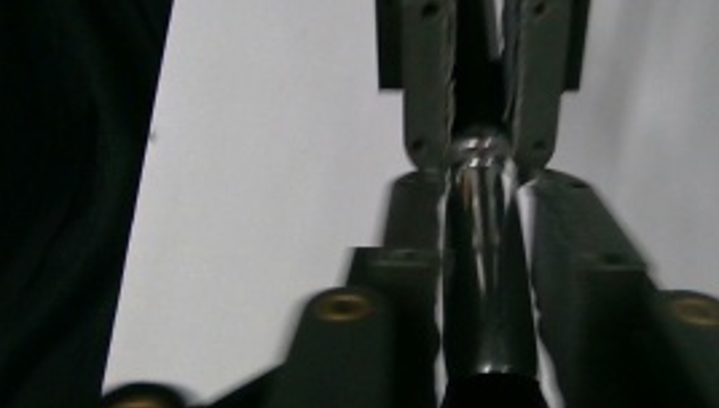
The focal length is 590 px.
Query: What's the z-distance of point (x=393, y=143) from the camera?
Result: 179 mm.
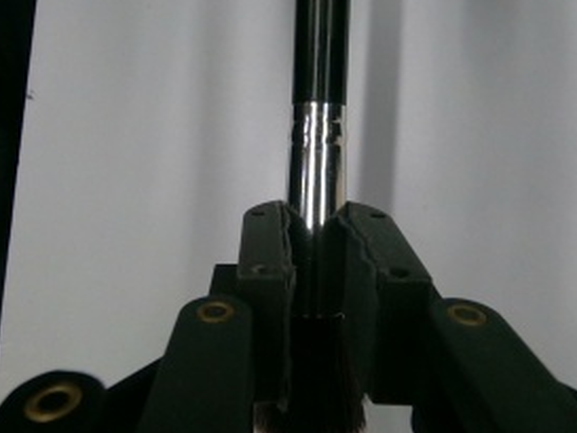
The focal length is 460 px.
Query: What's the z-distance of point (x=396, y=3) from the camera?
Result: 183 mm.
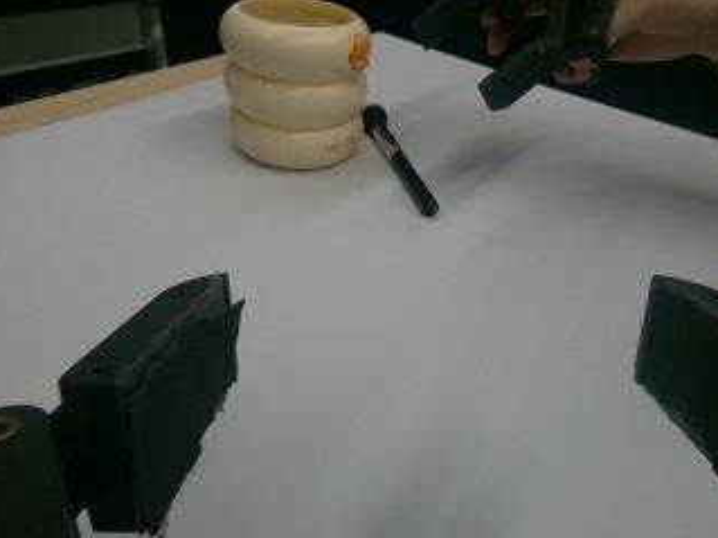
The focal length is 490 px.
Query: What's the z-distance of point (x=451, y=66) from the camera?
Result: 571 mm.
